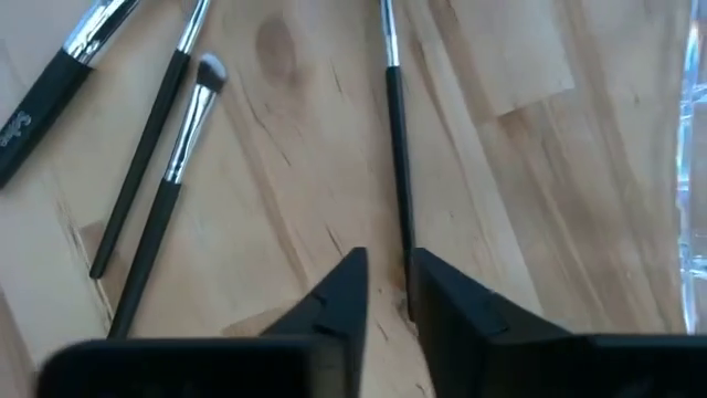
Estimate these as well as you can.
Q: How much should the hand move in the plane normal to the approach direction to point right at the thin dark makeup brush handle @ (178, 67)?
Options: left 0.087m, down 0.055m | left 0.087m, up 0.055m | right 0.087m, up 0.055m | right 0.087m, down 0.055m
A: left 0.087m, up 0.055m
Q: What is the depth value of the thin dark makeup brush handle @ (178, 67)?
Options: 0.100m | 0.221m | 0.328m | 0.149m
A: 0.149m
